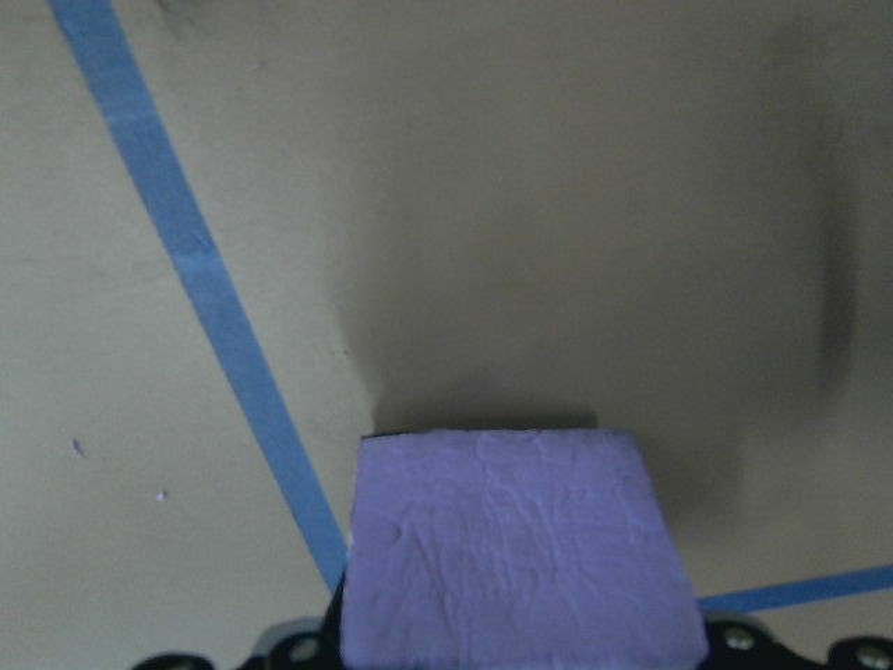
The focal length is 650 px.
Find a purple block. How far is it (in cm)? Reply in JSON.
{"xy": [509, 547], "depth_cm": 11.8}
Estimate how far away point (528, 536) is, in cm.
12.0
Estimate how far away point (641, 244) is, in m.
0.133
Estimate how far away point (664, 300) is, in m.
0.140
